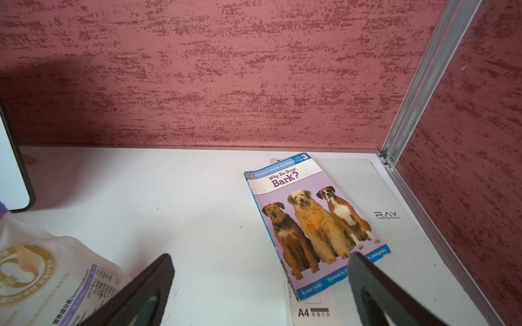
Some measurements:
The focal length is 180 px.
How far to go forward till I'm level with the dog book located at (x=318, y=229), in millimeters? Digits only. 155
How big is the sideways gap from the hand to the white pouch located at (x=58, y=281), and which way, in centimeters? left by 18.3
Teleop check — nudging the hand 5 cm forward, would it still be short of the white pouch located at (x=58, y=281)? Nope
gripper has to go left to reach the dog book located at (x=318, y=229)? Nope
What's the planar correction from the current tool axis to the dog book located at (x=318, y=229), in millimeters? right by 95 / down by 136
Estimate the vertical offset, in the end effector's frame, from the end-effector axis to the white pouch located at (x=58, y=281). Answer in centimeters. down by 8.0
